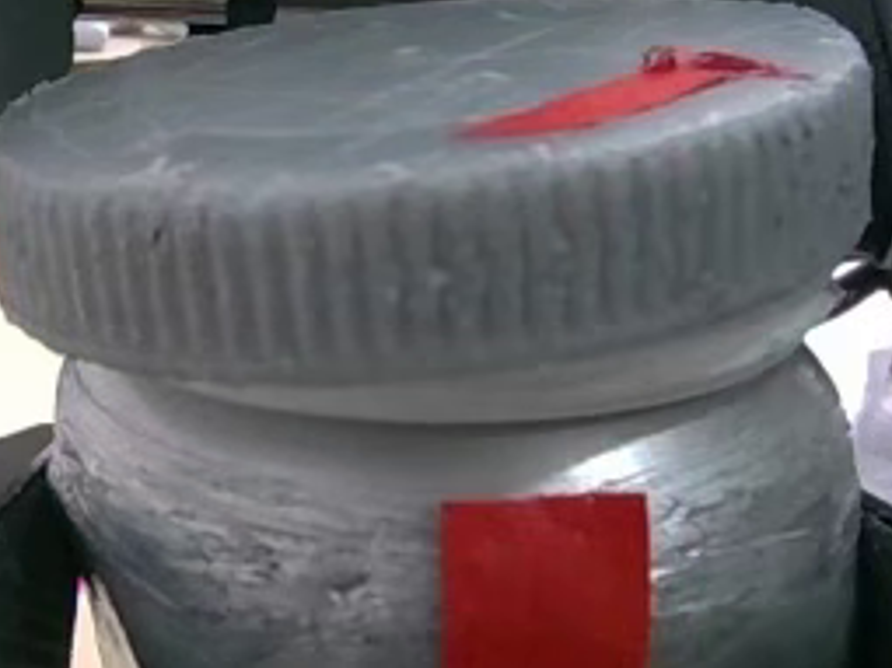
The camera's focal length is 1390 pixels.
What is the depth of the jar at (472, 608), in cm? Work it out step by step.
True size ≈ 4.3 cm
Edge pixels: (99, 608), (851, 608)
Apparent size = 851 - 99 = 752 px
Depth = focal length × true size / apparent size = 1390 × 4.3 / 752 = 7.9 cm
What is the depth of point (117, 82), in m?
0.089
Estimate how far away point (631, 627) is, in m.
0.068
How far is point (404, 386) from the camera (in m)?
0.064
